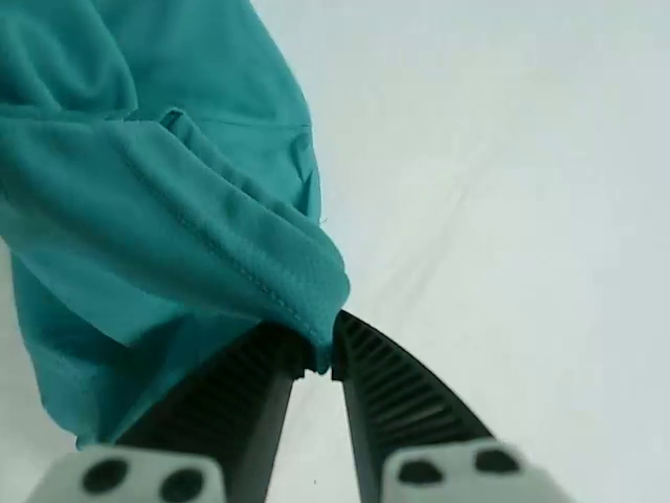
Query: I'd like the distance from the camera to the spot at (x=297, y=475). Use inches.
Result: 9.5 in
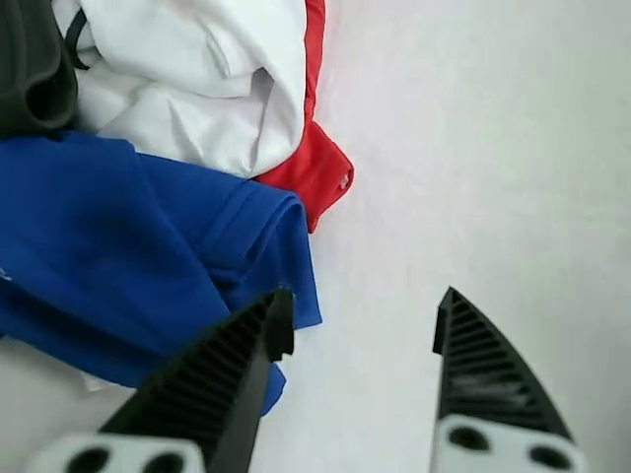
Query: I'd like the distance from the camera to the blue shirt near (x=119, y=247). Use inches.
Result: 5.9 in
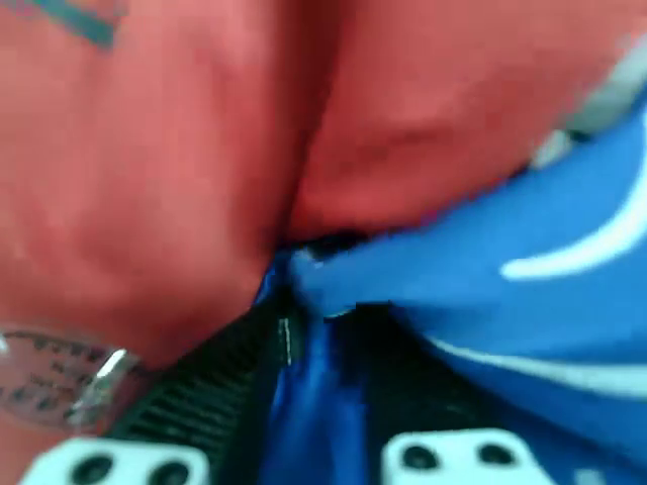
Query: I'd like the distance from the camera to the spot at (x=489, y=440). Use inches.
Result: 3.0 in
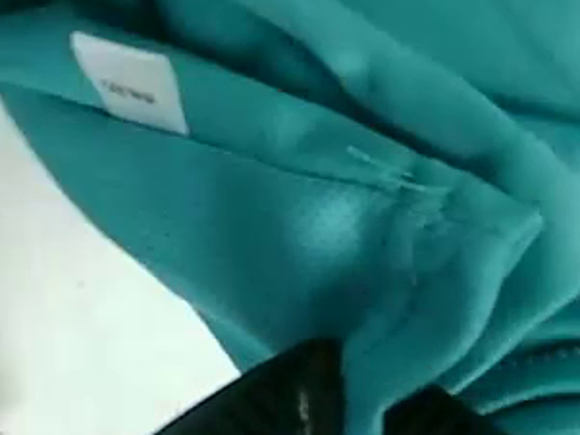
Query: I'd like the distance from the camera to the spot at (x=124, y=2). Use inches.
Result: 6.4 in
